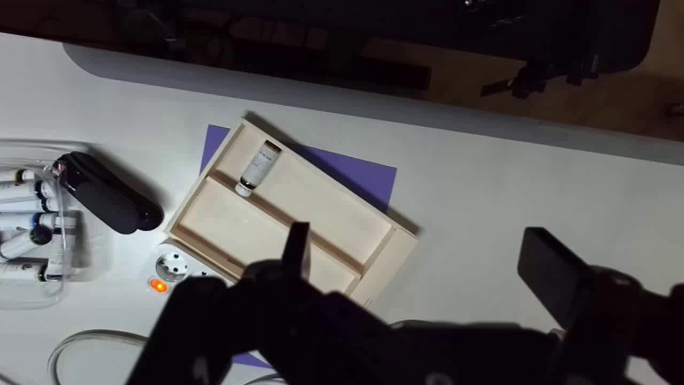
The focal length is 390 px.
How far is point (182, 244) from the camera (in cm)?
50.4
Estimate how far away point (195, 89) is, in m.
0.498
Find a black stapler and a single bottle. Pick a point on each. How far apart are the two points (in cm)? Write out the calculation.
Black stapler: at (109, 194), depth ≈ 46.4 cm
Single bottle: at (262, 163), depth ≈ 49.6 cm
Difference in the image plane ≈ 17.8 cm
Depth difference = 49.6 - 46.4 = 3.2 cm
Total distance = √(difference in the image plane² + depth difference²) = √(17.8² + 3.2²) = 18.1 cm
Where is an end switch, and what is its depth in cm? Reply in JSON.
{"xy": [158, 285], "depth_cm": 49.9}
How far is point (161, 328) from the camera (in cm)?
9.1
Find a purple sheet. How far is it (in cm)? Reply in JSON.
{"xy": [347, 174], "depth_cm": 52.9}
